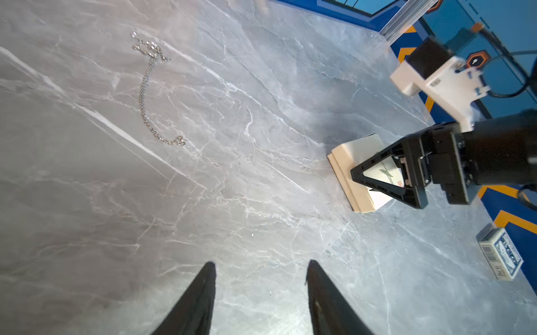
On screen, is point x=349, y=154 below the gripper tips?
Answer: no
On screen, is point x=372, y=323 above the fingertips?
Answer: no
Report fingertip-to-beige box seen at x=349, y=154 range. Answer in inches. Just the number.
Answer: 7.9
